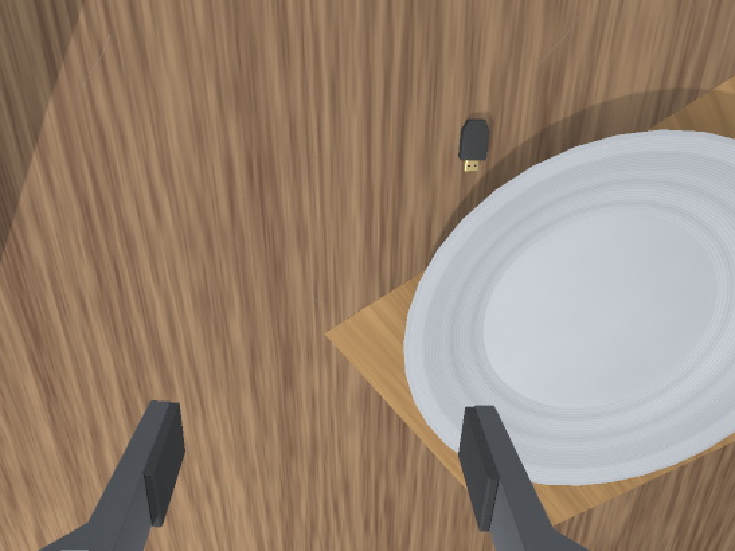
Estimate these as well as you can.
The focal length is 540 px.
How far forward along the approach axis does the plate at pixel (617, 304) sit relative to the gripper's fingertips?
Answer:
Estimated 7.6 inches.
How far the fingers are from the spot at pixel (307, 157)?
Answer:
Estimated at 7.5 inches.
How far is it from the fingertips to the plug?
Answer:
The gap is 8.0 inches.
Along the approach direction, how far is the spot at pixel (10, 133) past the fingertips?
Answer:
Close to 7.2 inches.
How big is the sideways gap from the hand to the plate, and which way?
Answer:
Just about 7.4 inches right.
How far does the TCP still need to travel forward to reach the level of the spot at pixel (688, 3)?
Answer:
7.6 inches.
how far left-right is the spot at pixel (10, 133) relative to the hand
Answer:
Looks like 6.8 inches left.
